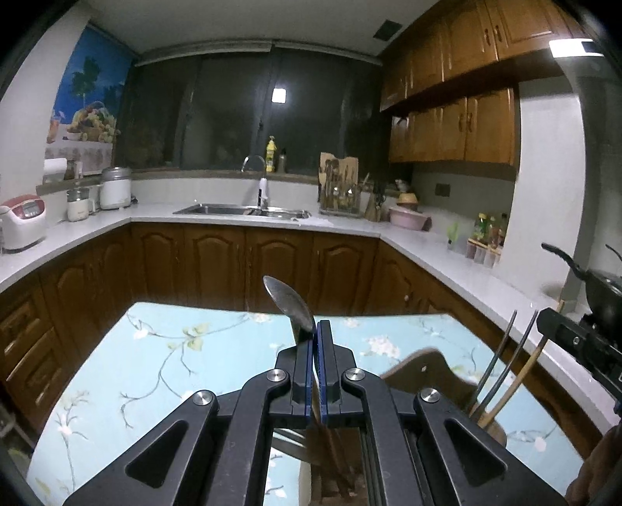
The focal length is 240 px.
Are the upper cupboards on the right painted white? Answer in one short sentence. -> No, they are brown wood.
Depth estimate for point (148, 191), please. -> Approximately 1.5 m.
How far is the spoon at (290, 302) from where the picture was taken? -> Approximately 0.1 m.
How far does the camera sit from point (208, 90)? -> It's 1.4 m away.
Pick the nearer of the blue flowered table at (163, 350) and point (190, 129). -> Pretty sure it's the blue flowered table at (163, 350).
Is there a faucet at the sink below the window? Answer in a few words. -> Yes, there is.
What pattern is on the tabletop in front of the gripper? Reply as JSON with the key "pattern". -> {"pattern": "flowers and branches"}
